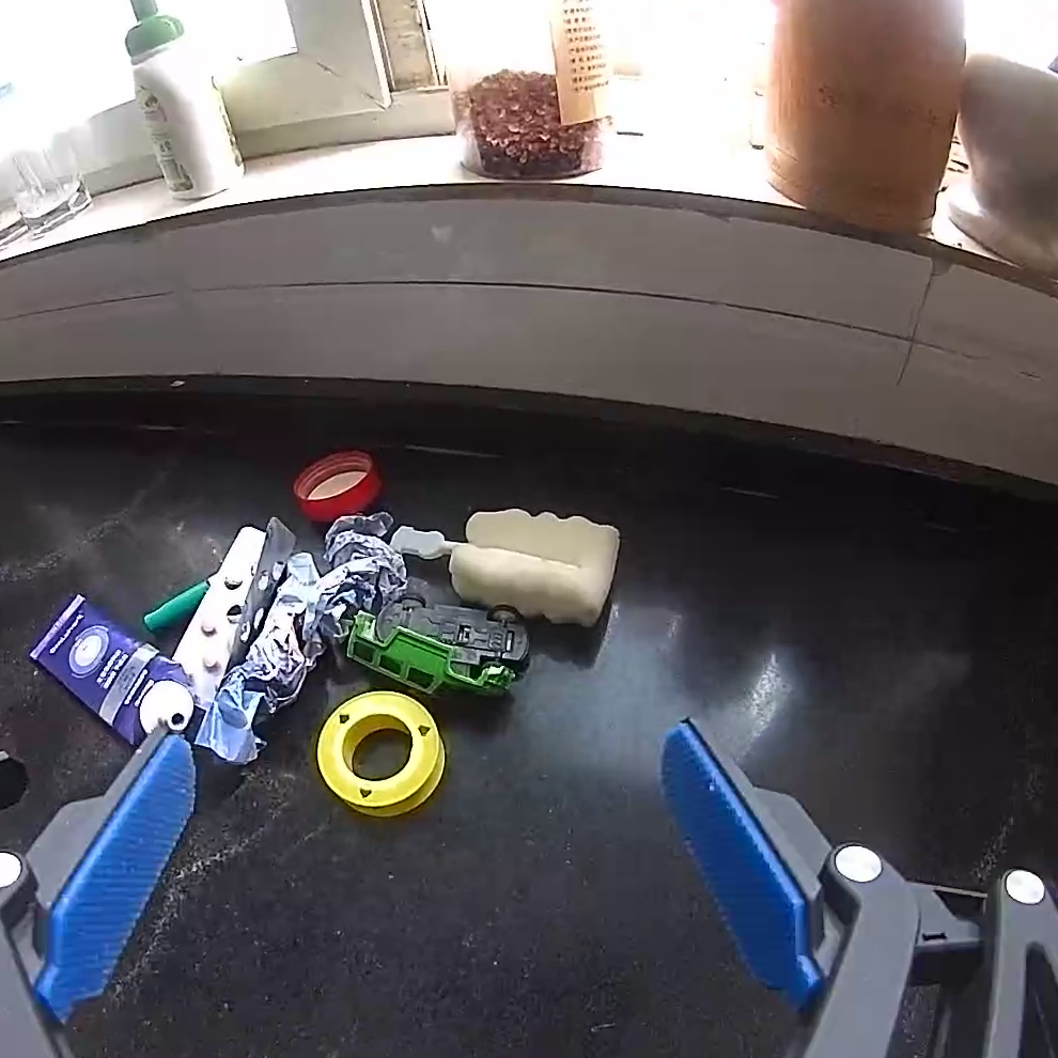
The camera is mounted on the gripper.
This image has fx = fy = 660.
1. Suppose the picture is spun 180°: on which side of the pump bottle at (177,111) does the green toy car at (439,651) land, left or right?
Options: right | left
left
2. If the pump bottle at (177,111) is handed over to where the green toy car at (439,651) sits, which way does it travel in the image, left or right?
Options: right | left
right
